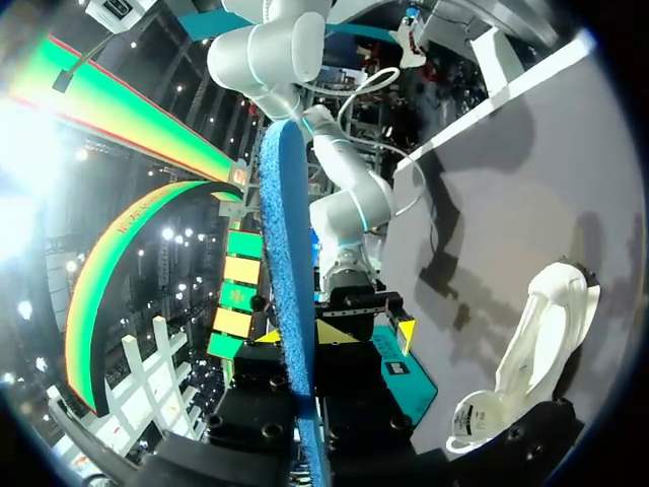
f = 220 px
How far is the spot at [431, 81] from me, looking through this camera in feet?
Answer:
5.3
Camera distance of the spot at [222, 374] in feet?
Answer:
19.4
Depth check: is the spot at [168, 201] in front of the spot at [455, 95] from the camera's point of view? Write 1 for yes and 0 for no.
Answer:
0
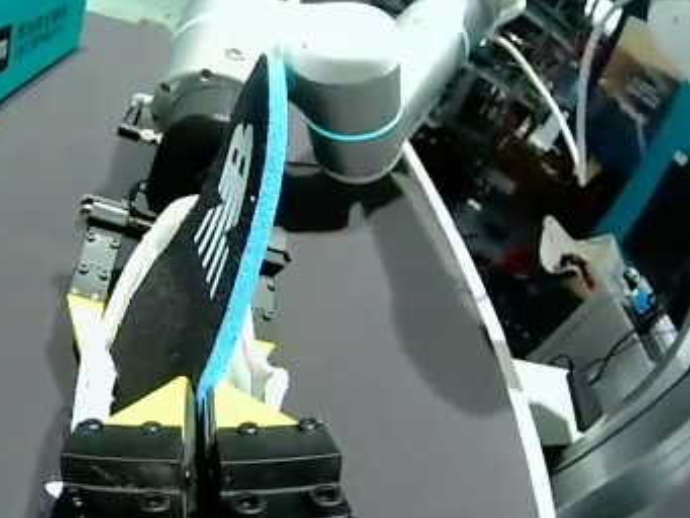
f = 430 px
How far is the spot at [71, 492] from me, looking through this camera in feet?
Answer:
0.2
Camera distance of the spot at [215, 320] in feet?
Answer:
0.4
Depth check: is the spot at [444, 179] in front of the spot at [322, 27] from the camera's point of view? Write 1 for yes and 0 for no.
Answer:
0
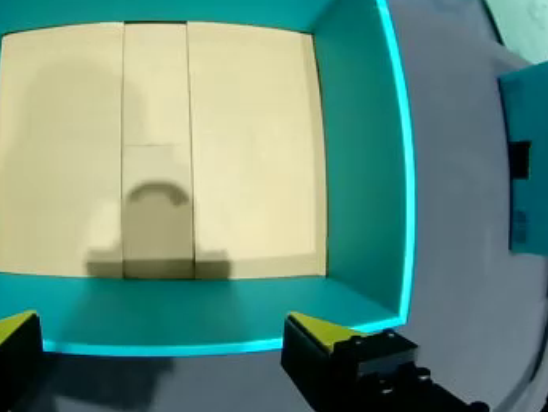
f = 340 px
How far is the spot at [240, 261] from me, looking through this camera in feet?
Answer:
1.1
Camera distance of the spot at [274, 123] in feet?
Answer:
1.1
Depth check: is the spot at [378, 142] in front of the spot at [185, 244] from the camera's point of view? Write 1 for yes and 0 for no.
Answer:
1
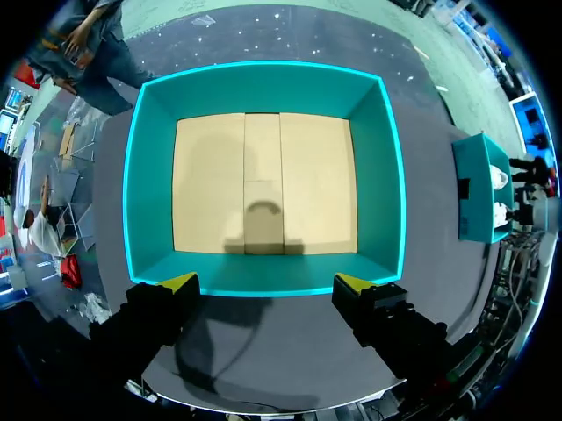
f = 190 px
How far is the spot at [183, 224] from me, looking through this camera in feet?
Answer:
1.0
Camera distance of the spot at [122, 135] in feet?
Answer:
1.0
